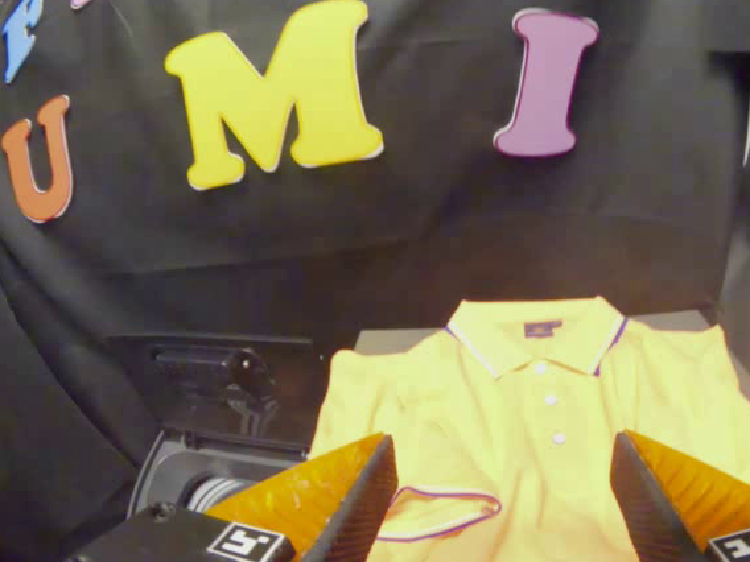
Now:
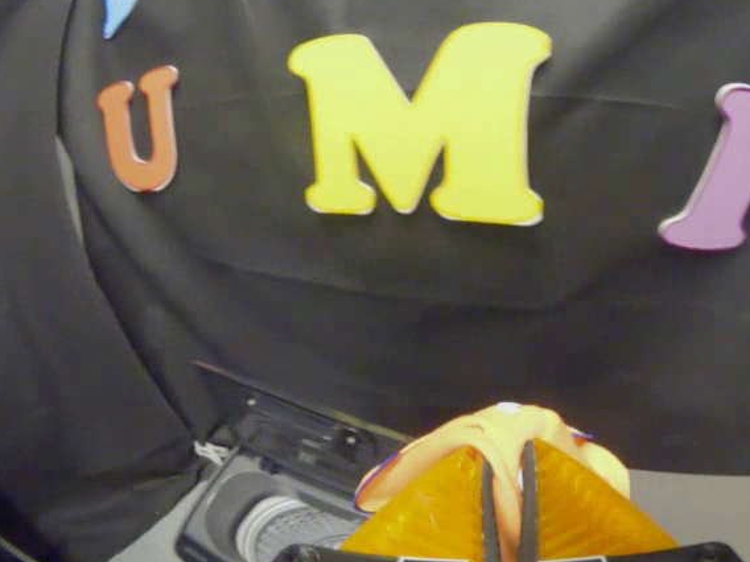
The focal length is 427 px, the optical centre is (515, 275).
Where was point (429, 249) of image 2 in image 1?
[298, 202]
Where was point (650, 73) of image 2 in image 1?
[453, 16]
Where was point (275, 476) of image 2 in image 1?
[202, 451]
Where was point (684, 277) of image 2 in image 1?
[533, 187]
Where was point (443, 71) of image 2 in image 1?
[287, 46]
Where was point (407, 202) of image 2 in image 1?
[271, 160]
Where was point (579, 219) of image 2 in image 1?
[419, 146]
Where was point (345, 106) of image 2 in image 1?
[212, 90]
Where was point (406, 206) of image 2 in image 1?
[270, 164]
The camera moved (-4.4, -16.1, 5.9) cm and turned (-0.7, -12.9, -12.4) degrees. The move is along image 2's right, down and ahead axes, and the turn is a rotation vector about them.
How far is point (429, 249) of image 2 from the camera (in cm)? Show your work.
Same point in image 1: (298, 202)
Lens distortion: too large to triangulate
Estimated depth ~ 63.7 cm
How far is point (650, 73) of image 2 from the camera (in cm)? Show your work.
Same point in image 1: (453, 16)
Lens distortion: too large to triangulate
Estimated depth ~ 44.1 cm
